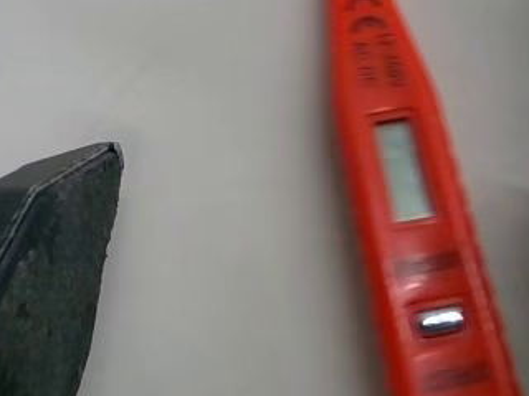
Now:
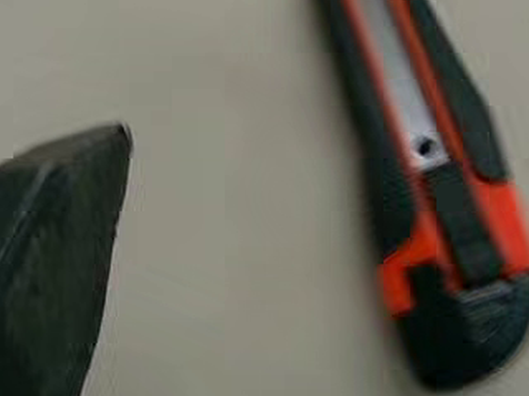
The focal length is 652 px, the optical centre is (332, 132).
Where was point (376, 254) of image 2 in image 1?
moved
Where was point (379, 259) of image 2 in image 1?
moved
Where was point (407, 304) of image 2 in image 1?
moved
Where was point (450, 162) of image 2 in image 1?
moved
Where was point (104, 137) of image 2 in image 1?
on the gripper
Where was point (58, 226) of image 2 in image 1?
on the gripper
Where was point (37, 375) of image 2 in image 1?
on the gripper
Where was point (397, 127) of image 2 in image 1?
moved
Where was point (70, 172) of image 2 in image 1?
on the gripper
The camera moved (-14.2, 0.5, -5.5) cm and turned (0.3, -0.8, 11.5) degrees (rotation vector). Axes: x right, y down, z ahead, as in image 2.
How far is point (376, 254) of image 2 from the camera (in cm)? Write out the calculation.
In image 1: it moved, so can't triangulate
Depth ≈ 16.2 cm
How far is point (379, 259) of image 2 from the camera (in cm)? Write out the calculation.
In image 1: it moved, so can't triangulate
Depth ≈ 16.1 cm
